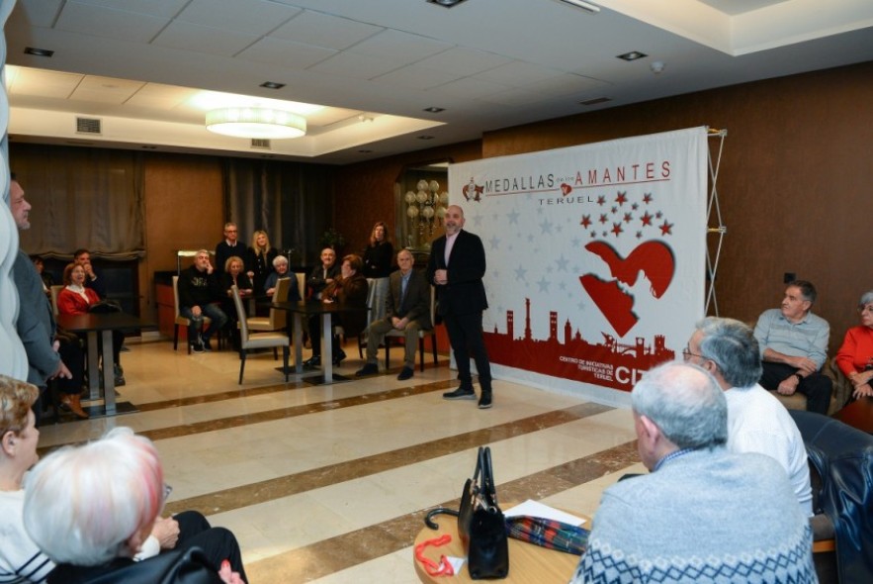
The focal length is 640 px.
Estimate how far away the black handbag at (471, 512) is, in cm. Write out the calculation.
Endpoints: (478, 448), (506, 577)
Actual span ~ 32.6 cm
Span in the image = sqrt((506 - 478)**2 + (577 - 448)**2) = 132 px
Depth = focal length * actual span / span in the image = 640 * 32.6 / 132 = 158.1 cm
